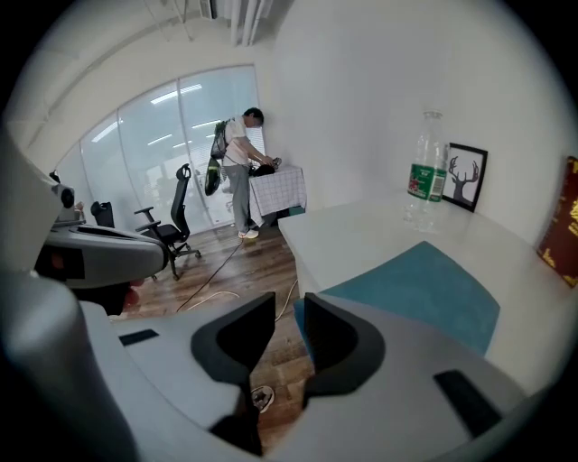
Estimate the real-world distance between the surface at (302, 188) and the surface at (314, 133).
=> They're about 666 mm apart.
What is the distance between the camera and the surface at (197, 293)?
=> Approximately 1004 mm.
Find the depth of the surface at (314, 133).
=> It's roughly 1029 mm from the lens.
